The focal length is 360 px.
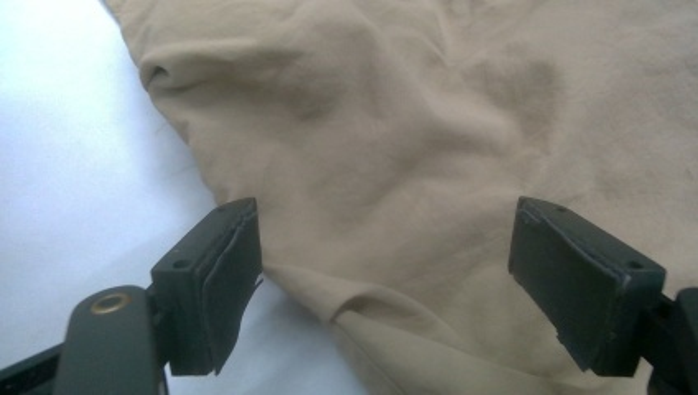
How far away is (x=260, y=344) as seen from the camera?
11.8 cm

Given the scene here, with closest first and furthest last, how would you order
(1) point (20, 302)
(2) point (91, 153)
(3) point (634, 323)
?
(3) point (634, 323)
(1) point (20, 302)
(2) point (91, 153)

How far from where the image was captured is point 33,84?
6.41 inches

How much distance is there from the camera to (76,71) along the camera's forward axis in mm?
171

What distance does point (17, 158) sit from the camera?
141 millimetres

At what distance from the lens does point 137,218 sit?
0.444ft

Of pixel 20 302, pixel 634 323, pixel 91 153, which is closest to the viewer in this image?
pixel 634 323

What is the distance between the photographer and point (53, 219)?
0.130m

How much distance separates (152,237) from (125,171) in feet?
0.110

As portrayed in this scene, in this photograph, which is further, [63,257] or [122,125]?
[122,125]

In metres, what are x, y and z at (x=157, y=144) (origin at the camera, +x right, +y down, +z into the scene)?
(-0.084, -0.024, 0.155)

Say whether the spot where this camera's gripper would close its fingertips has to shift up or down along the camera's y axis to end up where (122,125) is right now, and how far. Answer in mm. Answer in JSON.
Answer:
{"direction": "up", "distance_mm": 39}

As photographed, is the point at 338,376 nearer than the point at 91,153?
Yes

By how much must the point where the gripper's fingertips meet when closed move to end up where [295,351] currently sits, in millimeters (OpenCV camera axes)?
(-27, 44, 5)

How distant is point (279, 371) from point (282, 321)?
15mm

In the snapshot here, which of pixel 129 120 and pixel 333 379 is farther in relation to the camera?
pixel 129 120

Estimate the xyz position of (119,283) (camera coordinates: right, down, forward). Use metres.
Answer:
(-0.079, 0.030, 0.122)

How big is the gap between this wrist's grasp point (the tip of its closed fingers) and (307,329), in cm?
4.6

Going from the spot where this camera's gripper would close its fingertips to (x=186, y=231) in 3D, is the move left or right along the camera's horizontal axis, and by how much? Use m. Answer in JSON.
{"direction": "left", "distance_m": 0.071}

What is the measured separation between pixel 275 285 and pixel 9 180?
11.5 centimetres

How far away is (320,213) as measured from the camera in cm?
12.3

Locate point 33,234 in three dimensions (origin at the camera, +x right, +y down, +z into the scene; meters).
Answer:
(-0.112, 0.013, 0.126)

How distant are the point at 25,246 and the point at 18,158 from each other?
0.135ft

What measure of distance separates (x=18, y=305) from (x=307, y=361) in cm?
9.4

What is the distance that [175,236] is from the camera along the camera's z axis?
5.28 inches

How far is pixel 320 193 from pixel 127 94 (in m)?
0.114

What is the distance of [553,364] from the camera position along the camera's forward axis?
9.9 centimetres
